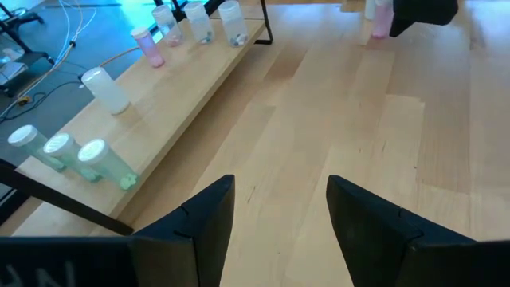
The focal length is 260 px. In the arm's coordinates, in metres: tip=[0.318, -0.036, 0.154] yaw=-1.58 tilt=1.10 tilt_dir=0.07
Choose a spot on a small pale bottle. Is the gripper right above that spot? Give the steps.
Small pale bottle: pixel (27, 139)
Where the gripper would land: below the image
Offset right in the image ~ -0.285 m
Offset up in the image ~ 0.141 m
Image right, in the arm's axes = (cos(yaw), sin(yaw)) = (cos(-1.58), sin(-1.58)) = (-0.009, -1.000)
Image up, in the arm's axes = (-sin(yaw), cos(yaw)) = (1.000, -0.009)
Move = offset right * image right + offset up * image up = -0.285 * (-0.009, -1.000) + 0.141 * (1.000, -0.009) = (0.144, 0.284) m
Target = tip + move = (0.318, -0.036) + (0.144, 0.284) = (0.462, 0.248) m
Length of the move = sqrt(0.144**2 + 0.284**2) = 0.318 m
Lined up (within 0.02 m)? 0.318 >= 0.02, so no
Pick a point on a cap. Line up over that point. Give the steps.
Cap: pixel (59, 143)
Where the gripper would land: below the image
Offset right in the image ~ -0.227 m
Offset up in the image ~ 0.120 m
Image right, in the arm's axes = (cos(yaw), sin(yaw)) = (cos(-1.58), sin(-1.58)) = (-0.009, -1.000)
Image up, in the arm's axes = (-sin(yaw), cos(yaw)) = (1.000, -0.009)
Move = offset right * image right + offset up * image up = -0.227 * (-0.009, -1.000) + 0.120 * (1.000, -0.009) = (0.122, 0.226) m
Target = tip + move = (0.318, -0.036) + (0.122, 0.226) = (0.440, 0.190) m
Length of the move = sqrt(0.122**2 + 0.226**2) = 0.257 m
Lined up already (within 0.02 m)? 0.257 >= 0.02, so no
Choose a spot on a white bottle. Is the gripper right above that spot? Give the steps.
White bottle: pixel (96, 79)
Where the gripper would land: below the image
Offset right in the image ~ -0.239 m
Offset up in the image ~ 0.240 m
Image right, in the arm's axes = (cos(yaw), sin(yaw)) = (cos(-1.58), sin(-1.58)) = (-0.009, -1.000)
Image up, in the arm's axes = (-sin(yaw), cos(yaw)) = (1.000, -0.009)
Move = offset right * image right + offset up * image up = -0.239 * (-0.009, -1.000) + 0.240 * (1.000, -0.009) = (0.242, 0.237) m
Target = tip + move = (0.318, -0.036) + (0.242, 0.237) = (0.560, 0.201) m
Length of the move = sqrt(0.242**2 + 0.237**2) = 0.339 m
Lined up (within 0.02 m)? 0.339 >= 0.02, so no
